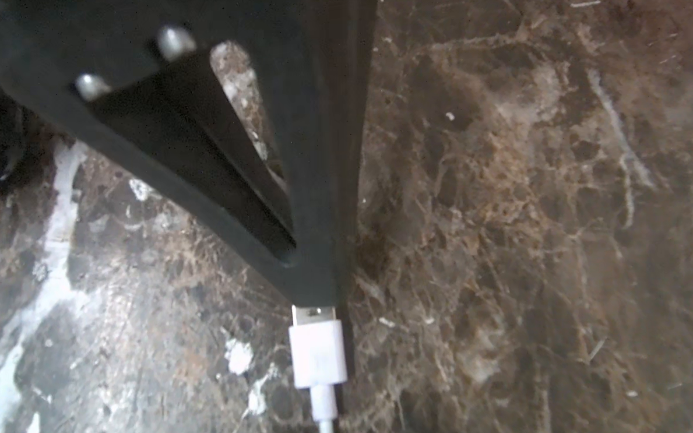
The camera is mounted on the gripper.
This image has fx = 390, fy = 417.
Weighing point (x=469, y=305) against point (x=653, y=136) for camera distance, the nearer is point (x=469, y=305).
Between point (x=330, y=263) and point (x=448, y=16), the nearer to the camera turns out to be point (x=330, y=263).
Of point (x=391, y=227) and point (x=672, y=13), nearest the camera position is point (x=391, y=227).
